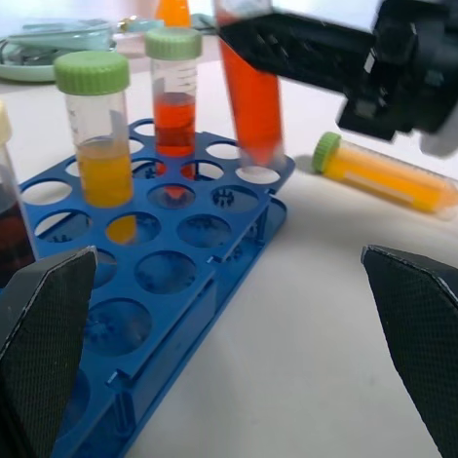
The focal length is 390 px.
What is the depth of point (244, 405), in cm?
17.1
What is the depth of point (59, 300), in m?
0.077
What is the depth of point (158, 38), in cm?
21.7
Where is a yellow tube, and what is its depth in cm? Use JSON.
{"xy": [414, 187], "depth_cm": 29.5}
